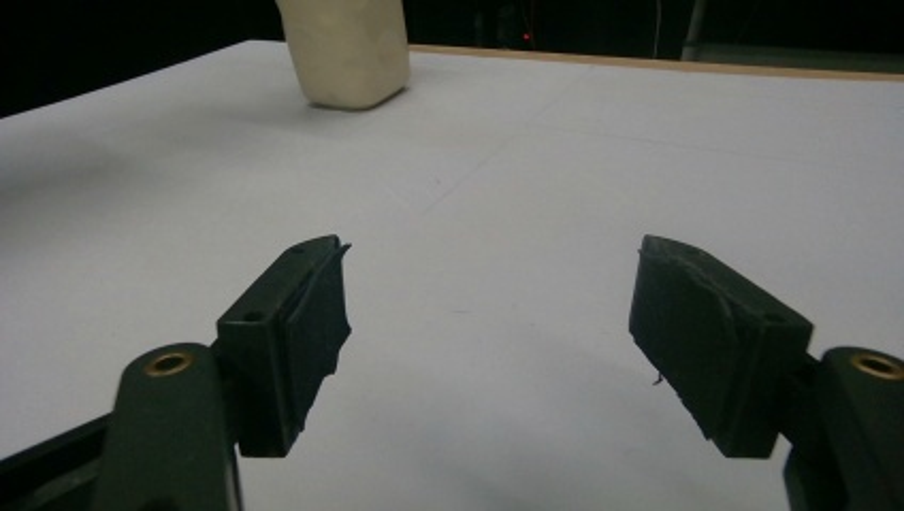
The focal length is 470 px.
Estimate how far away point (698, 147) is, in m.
0.28
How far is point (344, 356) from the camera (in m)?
0.18
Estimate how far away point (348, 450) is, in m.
0.15
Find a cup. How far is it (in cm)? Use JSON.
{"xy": [344, 47], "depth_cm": 35.1}
